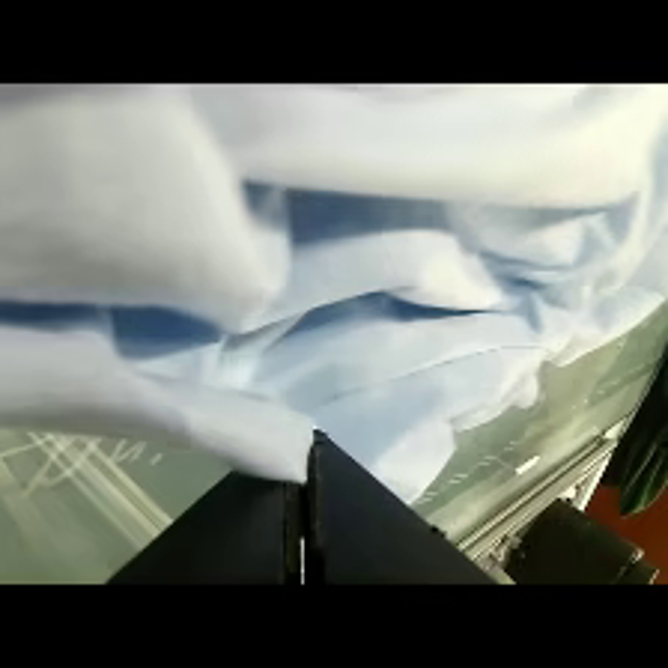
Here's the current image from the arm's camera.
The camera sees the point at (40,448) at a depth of 6.6 inches.
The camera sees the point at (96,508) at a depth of 7.5 inches.
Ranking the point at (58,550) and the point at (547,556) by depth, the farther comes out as the point at (547,556).
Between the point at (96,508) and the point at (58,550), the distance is 0.6 inches.
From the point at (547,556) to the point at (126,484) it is 17.4 inches.
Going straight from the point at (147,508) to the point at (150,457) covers 0.7 inches.
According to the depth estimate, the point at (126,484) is 7.7 inches from the camera.
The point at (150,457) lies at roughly 7.9 inches from the camera.
